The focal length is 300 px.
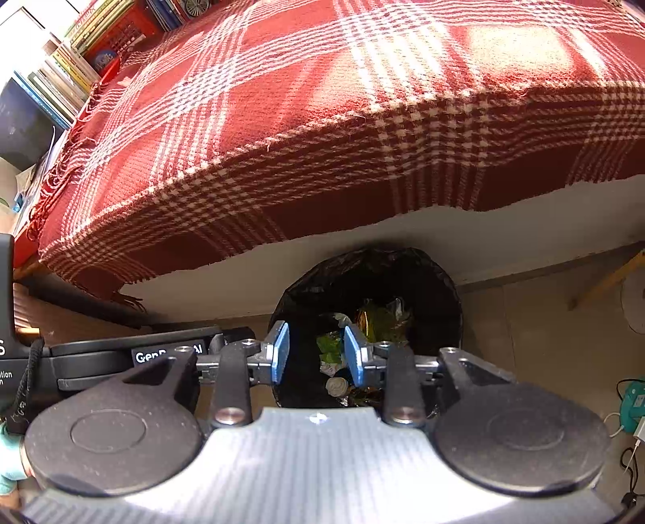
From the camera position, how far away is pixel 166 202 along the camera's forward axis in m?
0.251

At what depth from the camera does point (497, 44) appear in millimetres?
166

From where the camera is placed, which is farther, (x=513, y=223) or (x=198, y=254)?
(x=513, y=223)

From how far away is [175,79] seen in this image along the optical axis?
324mm

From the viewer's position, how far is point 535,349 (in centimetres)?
60.5

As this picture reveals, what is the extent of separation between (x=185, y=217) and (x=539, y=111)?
32.8 centimetres

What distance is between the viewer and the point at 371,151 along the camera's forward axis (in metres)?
0.214

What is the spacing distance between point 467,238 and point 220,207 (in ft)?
1.213

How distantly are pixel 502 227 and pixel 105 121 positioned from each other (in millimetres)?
686

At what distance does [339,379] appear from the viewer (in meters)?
0.498

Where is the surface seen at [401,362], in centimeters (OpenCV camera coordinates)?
(2.5, 3.2, 8.4)

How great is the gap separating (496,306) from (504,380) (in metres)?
0.749

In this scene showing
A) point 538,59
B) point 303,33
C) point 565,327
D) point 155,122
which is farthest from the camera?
point 565,327

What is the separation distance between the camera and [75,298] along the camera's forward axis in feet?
1.851

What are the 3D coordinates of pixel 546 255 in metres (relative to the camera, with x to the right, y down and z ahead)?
(0.524, -0.002, 0.548)

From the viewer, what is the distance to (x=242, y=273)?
1.718ft

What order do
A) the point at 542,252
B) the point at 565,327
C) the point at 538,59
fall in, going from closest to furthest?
the point at 538,59
the point at 542,252
the point at 565,327

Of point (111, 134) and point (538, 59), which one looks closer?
point (538, 59)

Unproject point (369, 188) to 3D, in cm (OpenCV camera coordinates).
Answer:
(4.5, -5.9, 25.5)

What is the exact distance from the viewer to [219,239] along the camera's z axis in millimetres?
324

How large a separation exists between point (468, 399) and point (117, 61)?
84.8cm

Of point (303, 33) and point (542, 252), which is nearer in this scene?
point (303, 33)

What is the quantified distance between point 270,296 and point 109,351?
1.670 feet
